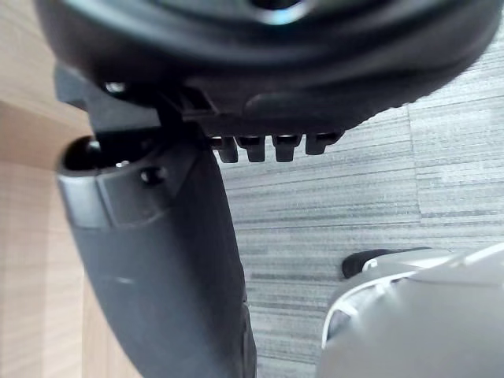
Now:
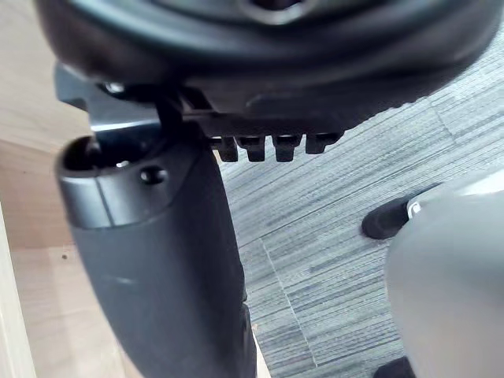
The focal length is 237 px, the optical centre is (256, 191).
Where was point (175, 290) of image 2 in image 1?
on the gripper
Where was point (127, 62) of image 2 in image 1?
on the gripper
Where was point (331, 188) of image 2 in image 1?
[320, 213]
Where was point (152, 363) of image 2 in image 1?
on the gripper
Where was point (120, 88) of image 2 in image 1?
on the gripper
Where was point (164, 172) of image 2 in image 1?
on the gripper
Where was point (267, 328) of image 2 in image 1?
hidden
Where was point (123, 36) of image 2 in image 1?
on the gripper
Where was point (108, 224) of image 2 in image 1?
on the gripper
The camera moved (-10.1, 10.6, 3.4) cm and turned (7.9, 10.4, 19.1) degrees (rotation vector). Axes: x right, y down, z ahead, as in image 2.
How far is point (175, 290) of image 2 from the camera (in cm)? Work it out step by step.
In image 1: it moves with the camera, so can't triangulate
Estimated depth ≈ 6.3 cm
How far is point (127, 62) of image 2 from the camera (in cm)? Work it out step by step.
In image 1: it moves with the camera, so can't triangulate
Estimated depth ≈ 4.7 cm
